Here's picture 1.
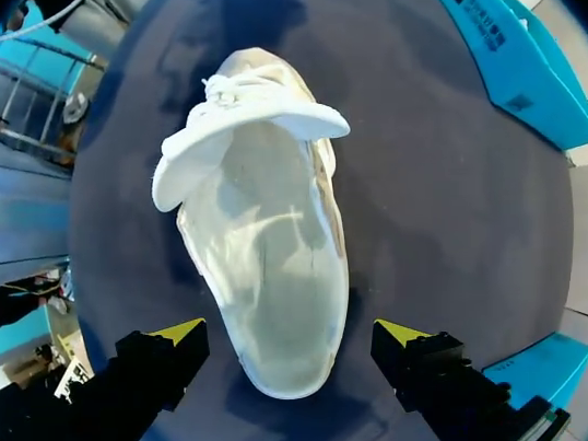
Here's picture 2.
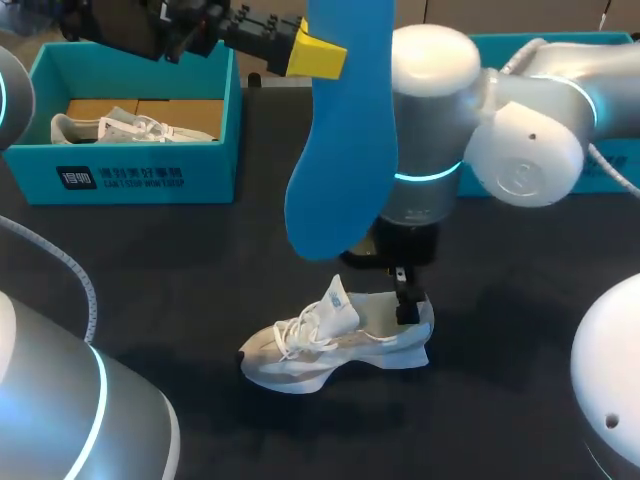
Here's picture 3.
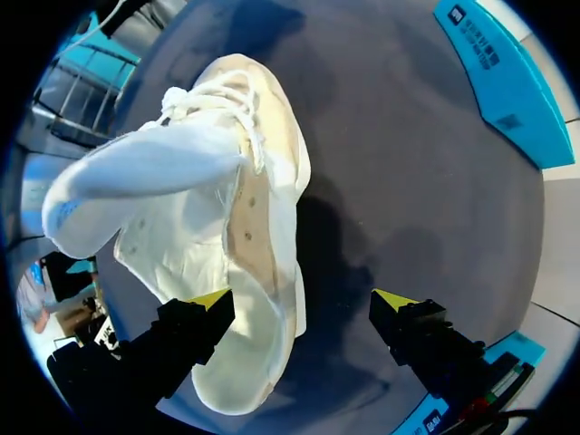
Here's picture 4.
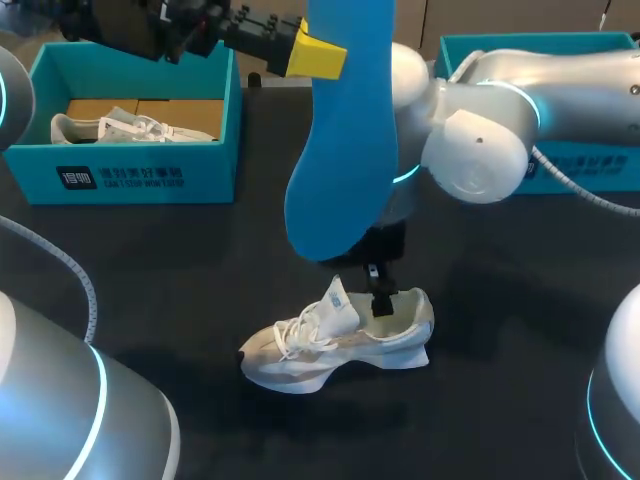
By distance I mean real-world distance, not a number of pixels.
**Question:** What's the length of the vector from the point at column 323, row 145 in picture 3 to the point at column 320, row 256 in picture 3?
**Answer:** Approximately 10.8 cm.

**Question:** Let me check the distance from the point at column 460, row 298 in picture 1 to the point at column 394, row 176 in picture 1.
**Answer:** 16.7 cm

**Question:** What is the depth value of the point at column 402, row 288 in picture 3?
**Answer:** Looks like 17.7 cm.

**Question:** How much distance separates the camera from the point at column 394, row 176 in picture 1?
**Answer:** The point at column 394, row 176 in picture 1 sits about 22.1 cm away.

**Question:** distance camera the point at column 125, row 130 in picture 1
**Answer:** I'd estimate 23.0 cm.

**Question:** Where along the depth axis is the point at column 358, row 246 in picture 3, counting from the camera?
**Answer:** I'd estimate 17.7 cm.

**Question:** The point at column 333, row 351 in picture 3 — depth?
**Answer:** About 18.4 cm from the camera.

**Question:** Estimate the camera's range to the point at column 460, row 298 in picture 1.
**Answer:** Its depth is about 21.2 cm.

